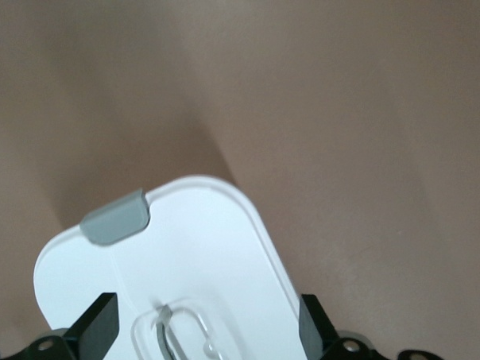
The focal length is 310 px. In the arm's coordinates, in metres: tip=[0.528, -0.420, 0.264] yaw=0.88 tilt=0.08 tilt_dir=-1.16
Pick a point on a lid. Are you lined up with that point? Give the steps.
Lid: pixel (195, 239)
Where the gripper would land: (221, 243)
Error right in the picture ≈ -0.024 m
Error up in the picture ≈ 0.004 m
Picture right, in the arm's axes = (cos(yaw), sin(yaw)) = (cos(0.88), sin(0.88)) = (0.637, 0.771)
Picture up, in the arm's axes = (-sin(yaw), cos(yaw)) = (-0.771, 0.637)
Move = error right * picture right + error up * picture up = -0.024 * (0.637, 0.771) + 0.004 * (-0.771, 0.637) = (-0.018, -0.016) m
Target = tip + move = (0.528, -0.420) + (-0.018, -0.016) = (0.510, -0.436) m
Distance to move = sqrt((-0.018)^2 + (-0.016)^2) = 0.024 m
Lined up (within 0.02 m)? 0.024 >= 0.02, so no
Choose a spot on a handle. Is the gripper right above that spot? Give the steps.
Handle: pixel (167, 345)
Where the gripper would land: (221, 243)
Error right in the picture ≈ -0.055 m
Error up in the picture ≈ -0.103 m
Picture right, in the arm's axes = (cos(yaw), sin(yaw)) = (cos(0.88), sin(0.88)) = (0.637, 0.771)
Picture up, in the arm's axes = (-sin(yaw), cos(yaw)) = (-0.771, 0.637)
Move = error right * picture right + error up * picture up = -0.055 * (0.637, 0.771) + (-0.103) * (-0.771, 0.637) = (0.044, -0.108) m
Target = tip + move = (0.528, -0.420) + (0.044, -0.108) = (0.572, -0.528) m
Distance to move = sqrt(0.044^2 + (-0.108)^2) = 0.117 m
Lined up (within 0.02 m)? 0.117 >= 0.02, so no
